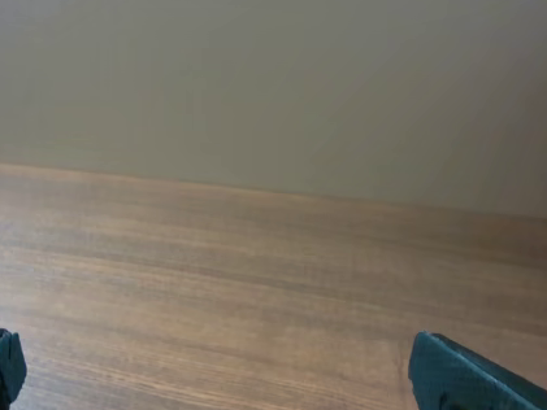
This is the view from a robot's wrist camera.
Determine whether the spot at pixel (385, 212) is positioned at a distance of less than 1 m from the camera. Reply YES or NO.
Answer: YES
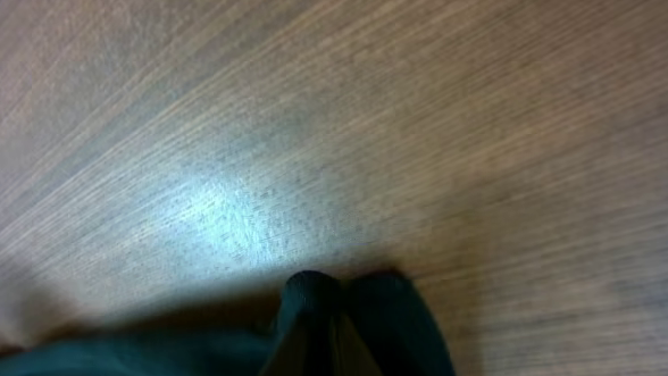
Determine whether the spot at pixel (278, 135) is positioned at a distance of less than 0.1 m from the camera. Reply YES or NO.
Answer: NO
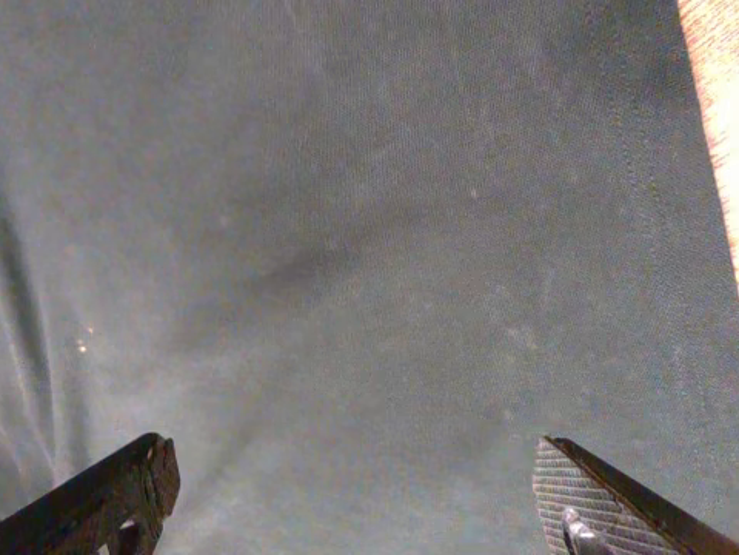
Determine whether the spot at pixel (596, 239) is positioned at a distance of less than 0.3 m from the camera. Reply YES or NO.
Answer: YES
